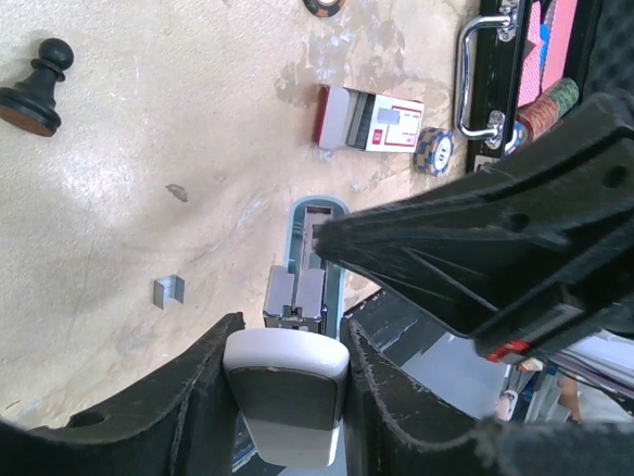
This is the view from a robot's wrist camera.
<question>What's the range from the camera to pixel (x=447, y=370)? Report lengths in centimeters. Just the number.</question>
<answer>61.1</answer>
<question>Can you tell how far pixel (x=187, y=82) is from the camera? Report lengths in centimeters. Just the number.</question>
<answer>21.2</answer>
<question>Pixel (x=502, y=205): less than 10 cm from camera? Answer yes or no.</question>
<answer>No.</answer>
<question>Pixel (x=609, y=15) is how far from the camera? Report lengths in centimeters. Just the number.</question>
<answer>52.5</answer>
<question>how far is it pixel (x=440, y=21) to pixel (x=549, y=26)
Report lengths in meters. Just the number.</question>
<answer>0.184</answer>
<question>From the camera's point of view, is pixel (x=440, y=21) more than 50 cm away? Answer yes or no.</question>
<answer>No.</answer>
